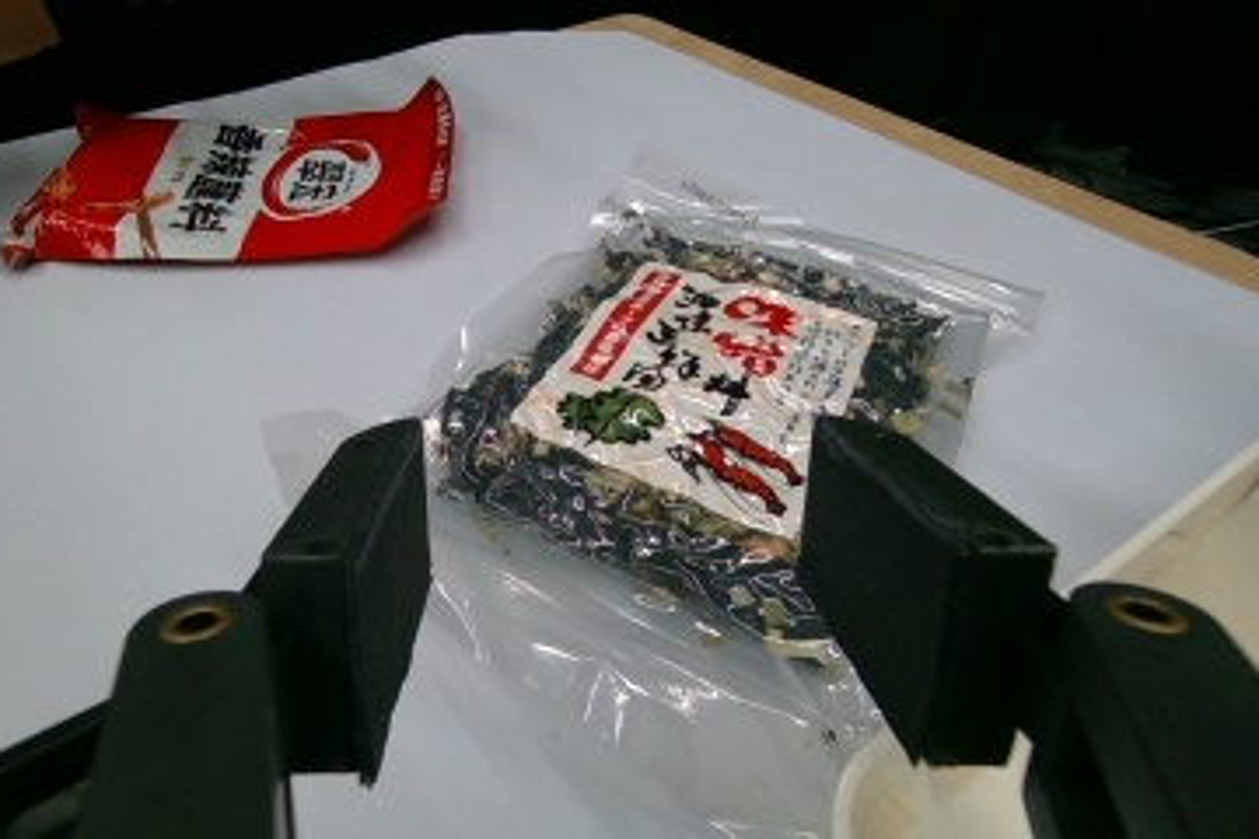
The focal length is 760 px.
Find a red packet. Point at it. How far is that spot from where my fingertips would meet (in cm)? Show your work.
Where the fingertips would meet: pixel (611, 464), depth ≈ 11.2 cm
Red packet: pixel (180, 190), depth ≈ 39.2 cm
Ahead = object depth − fingertip depth = 39.2 − 11.2 = 28.0 cm
Right of the fingertips ≈ -20.1 cm
Down from the fingertips ≈ -12.5 cm
Total distance = √(ahead² + right² + down²) = √(28.0² + (-20.1)² + (-12.5)²) = 36.7 cm
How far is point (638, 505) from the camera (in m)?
0.235
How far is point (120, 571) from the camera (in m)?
0.239
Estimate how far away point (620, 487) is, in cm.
23.9
